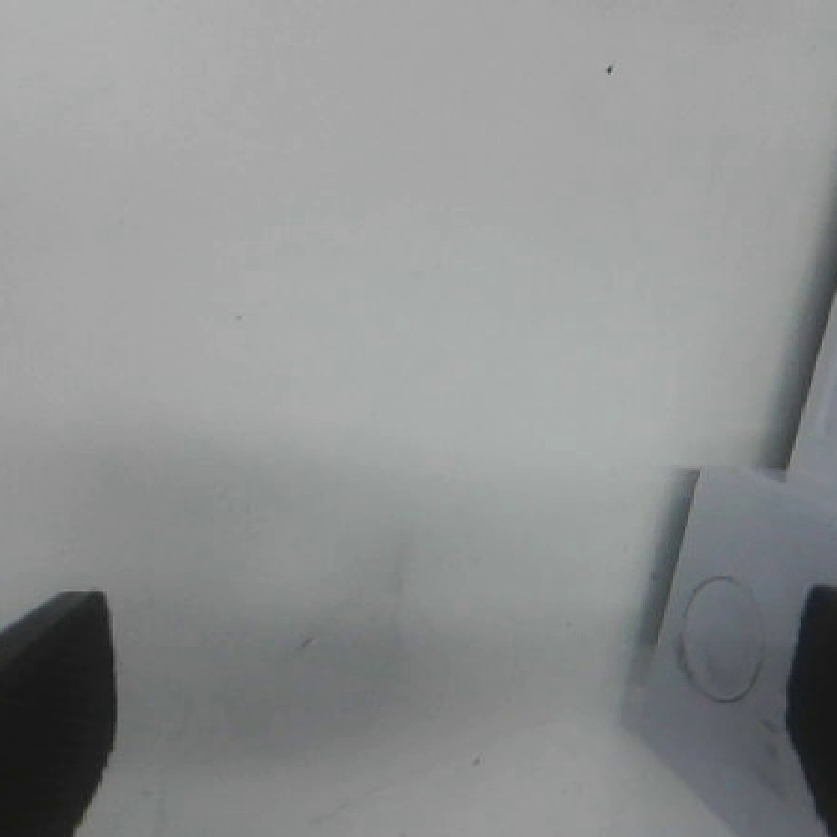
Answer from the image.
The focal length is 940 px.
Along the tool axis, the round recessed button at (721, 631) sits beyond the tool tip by 14 cm.
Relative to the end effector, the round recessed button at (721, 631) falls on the right.
